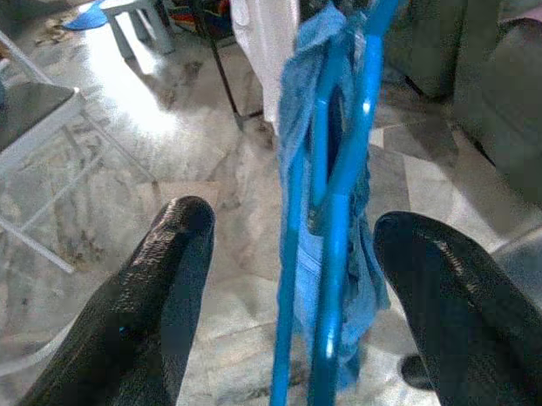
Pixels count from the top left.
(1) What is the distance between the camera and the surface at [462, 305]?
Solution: 2.6 inches
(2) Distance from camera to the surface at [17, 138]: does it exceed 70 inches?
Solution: No
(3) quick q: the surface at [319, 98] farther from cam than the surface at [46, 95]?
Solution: No
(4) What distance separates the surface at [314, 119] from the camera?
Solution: 6.4 inches
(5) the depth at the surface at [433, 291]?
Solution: 2.9 inches
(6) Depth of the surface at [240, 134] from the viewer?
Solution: 55.5 inches
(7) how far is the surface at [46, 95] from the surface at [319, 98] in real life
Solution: 45.0 inches
